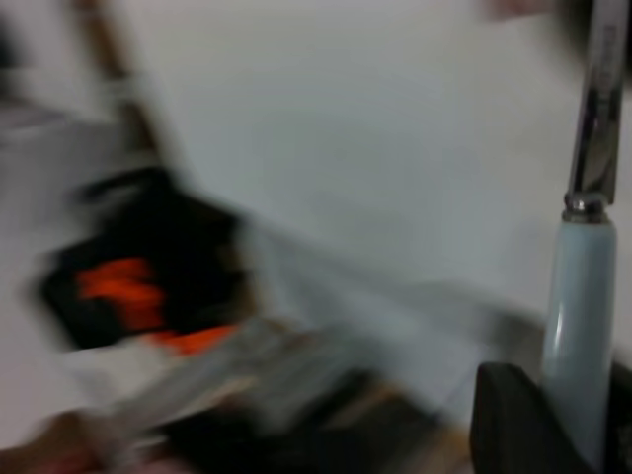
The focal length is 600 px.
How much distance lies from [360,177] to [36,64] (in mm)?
1045

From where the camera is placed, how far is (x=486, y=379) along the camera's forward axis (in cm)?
12.0

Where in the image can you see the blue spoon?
(578, 316)

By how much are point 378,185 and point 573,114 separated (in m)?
0.20

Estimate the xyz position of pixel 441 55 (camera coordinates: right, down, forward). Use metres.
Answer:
(0.090, -0.129, 0.416)

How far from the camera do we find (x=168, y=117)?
832mm

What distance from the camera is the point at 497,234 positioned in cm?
45.6

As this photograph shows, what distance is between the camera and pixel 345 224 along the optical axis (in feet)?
2.01

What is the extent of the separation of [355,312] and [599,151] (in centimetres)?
58.2

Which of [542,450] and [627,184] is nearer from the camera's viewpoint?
[542,450]

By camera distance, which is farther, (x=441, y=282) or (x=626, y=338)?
(x=441, y=282)

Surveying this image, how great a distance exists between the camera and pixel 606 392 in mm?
113

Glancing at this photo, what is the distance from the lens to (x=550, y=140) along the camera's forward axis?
38.2cm

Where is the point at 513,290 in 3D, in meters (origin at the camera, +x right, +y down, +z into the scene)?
(0.159, 0.038, 0.472)

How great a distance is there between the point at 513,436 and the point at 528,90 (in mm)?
326

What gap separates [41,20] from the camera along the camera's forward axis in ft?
3.76

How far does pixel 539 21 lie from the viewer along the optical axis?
1.152 ft

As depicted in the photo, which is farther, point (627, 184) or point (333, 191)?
point (333, 191)
